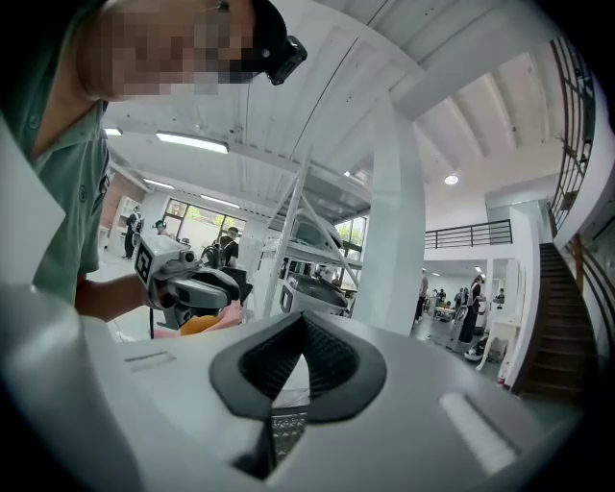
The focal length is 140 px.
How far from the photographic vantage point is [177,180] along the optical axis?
3.243m

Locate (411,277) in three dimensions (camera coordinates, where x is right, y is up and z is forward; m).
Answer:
(0.518, -0.172, 0.613)

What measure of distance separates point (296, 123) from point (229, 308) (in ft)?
7.337

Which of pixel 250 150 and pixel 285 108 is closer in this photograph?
pixel 285 108

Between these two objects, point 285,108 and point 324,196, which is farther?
point 285,108

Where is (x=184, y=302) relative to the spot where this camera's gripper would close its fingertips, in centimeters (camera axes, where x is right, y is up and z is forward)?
(-16.5, -3.1, 5.4)

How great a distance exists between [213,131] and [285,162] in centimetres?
126.8

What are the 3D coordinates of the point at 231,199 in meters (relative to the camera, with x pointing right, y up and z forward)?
(-2.326, 1.328, 4.099)

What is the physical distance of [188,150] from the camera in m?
2.146

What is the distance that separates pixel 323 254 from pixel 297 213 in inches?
11.42

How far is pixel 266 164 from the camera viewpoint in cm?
213.6

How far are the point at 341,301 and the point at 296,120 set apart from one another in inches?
76.54

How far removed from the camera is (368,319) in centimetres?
62.4

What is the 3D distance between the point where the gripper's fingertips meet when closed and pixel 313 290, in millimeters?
719

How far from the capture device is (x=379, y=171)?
0.813m

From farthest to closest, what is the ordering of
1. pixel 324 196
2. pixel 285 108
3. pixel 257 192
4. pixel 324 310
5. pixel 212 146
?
pixel 257 192 > pixel 212 146 > pixel 285 108 > pixel 324 196 > pixel 324 310

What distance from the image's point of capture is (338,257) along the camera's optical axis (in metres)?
0.794

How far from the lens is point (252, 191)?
3.646m

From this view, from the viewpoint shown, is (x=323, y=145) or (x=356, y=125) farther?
(x=323, y=145)

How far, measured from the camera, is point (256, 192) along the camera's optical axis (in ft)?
12.018

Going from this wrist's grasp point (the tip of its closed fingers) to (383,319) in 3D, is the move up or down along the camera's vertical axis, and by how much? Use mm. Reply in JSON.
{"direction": "down", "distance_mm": 286}

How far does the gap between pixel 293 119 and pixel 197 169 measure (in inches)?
112.88

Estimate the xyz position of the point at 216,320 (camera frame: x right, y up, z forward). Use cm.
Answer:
(-80.0, -69.9, 108.4)

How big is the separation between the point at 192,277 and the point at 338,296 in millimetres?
796

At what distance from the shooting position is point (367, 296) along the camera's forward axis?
0.676m

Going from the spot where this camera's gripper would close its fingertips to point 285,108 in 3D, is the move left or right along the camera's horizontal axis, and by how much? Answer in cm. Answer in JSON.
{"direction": "left", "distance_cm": 22.4}

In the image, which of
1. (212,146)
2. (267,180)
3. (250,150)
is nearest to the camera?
(212,146)
